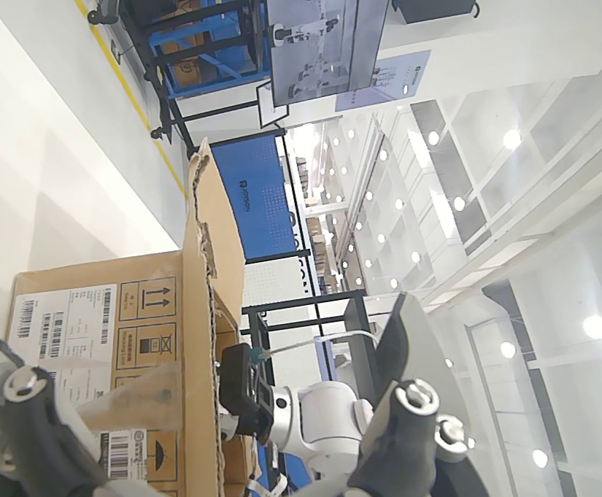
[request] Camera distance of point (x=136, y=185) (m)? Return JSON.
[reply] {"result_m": 2.22}
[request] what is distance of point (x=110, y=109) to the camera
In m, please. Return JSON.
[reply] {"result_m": 1.99}
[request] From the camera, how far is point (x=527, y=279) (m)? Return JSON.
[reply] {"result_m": 5.19}
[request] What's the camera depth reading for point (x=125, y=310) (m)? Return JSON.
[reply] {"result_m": 0.25}
